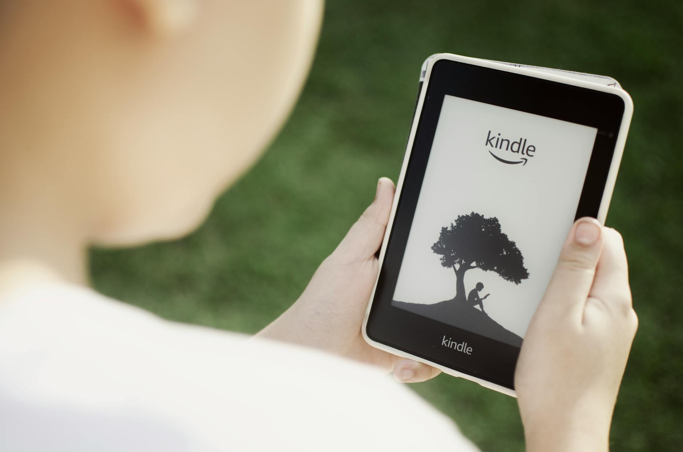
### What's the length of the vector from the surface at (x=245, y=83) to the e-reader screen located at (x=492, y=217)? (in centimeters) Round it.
About 19 cm, straight-line.

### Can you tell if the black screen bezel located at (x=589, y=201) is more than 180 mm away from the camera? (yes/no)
yes

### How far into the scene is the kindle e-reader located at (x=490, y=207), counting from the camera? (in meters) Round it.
0.41 m.

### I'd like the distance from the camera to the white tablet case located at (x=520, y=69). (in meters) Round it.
0.40 m.

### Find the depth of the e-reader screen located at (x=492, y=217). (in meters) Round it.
That's 0.41 m.

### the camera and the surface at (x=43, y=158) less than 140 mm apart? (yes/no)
no

